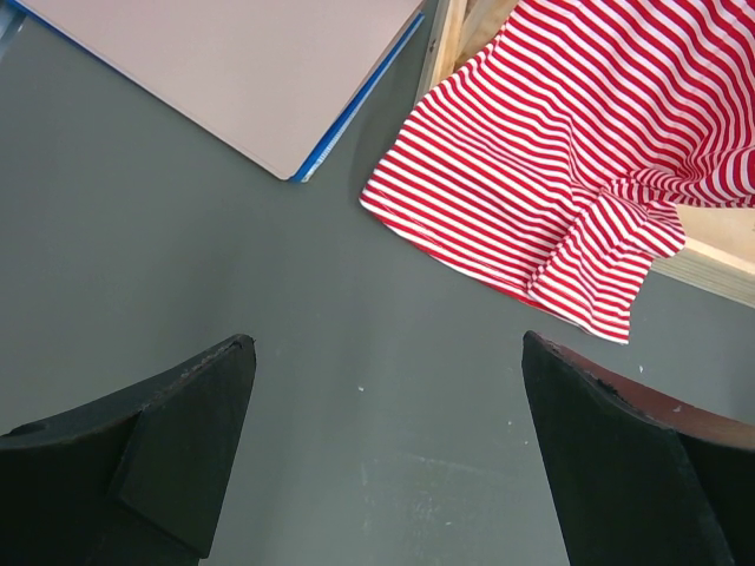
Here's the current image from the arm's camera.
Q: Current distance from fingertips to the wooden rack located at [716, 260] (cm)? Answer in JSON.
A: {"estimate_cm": 43}
